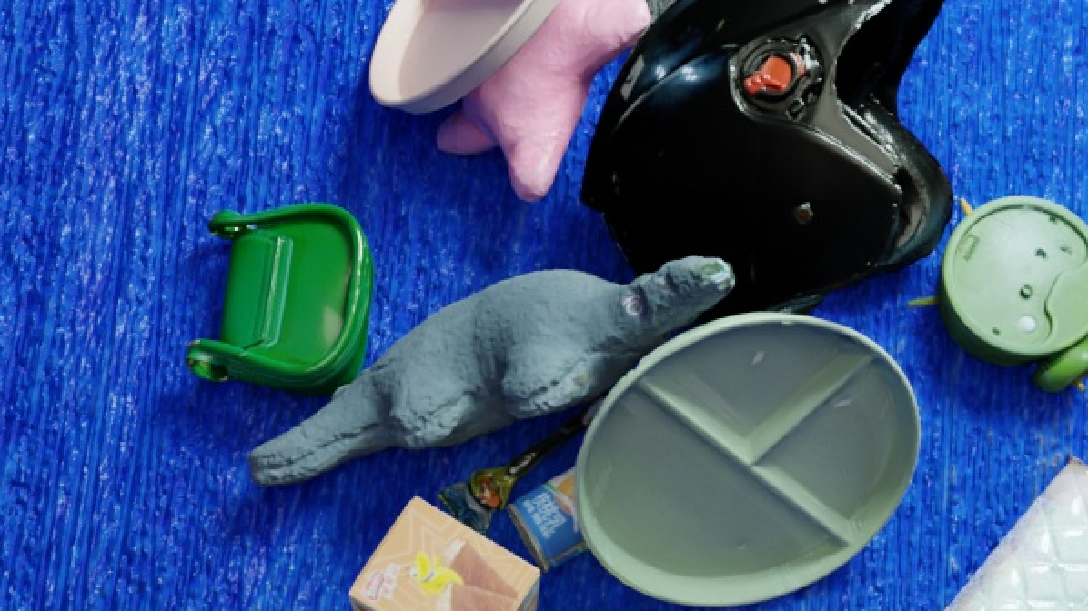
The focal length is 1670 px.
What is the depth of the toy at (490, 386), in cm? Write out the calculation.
Opposite edges: (251, 453), (726, 297)
Real size across the line of sight ≈ 32.8 cm
Apparent size = √((726 - 251)² + (453 - 297)²) = 500 px
Depth = focal length · real size / apparent size = 1670 · 32.8 / 500 = 109.6 cm
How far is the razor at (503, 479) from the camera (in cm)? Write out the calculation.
Opposite edges: (437, 500), (599, 406)
Real size across the line of sight ≈ 12.9 cm
Apparent size = √((599 - 437)² + (500 - 406)²) = 187 px
Depth = focal length · real size / apparent size = 1670 · 12.9 / 187 = 115.2 cm
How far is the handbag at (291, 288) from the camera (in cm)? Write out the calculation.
Opposite edges: (298, 204), (298, 393)
Real size across the line of sight ≈ 13.0 cm
Apparent size = 393 - 204 = 189 px
Depth = focal length · real size / apparent size = 1670 · 13.0 / 189 = 114.9 cm
